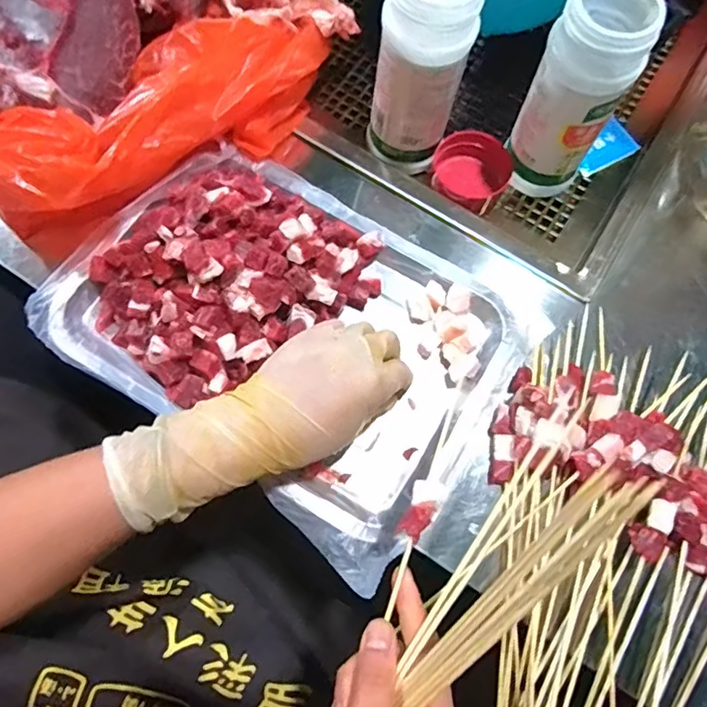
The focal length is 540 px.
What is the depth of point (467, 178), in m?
0.444
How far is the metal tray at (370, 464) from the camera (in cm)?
38.7
